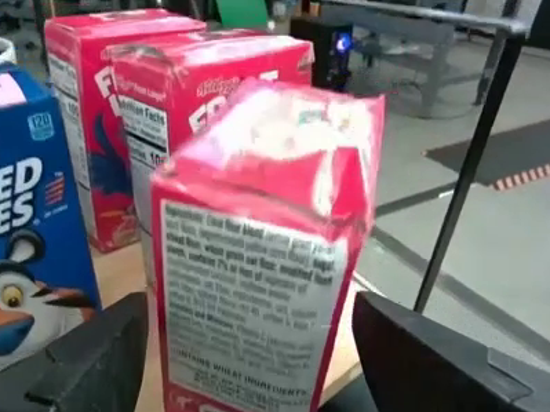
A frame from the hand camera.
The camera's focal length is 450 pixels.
> Q: how far are the fingertips from the pink-red box at pixel <263, 272>?
I'd put it at 29mm.
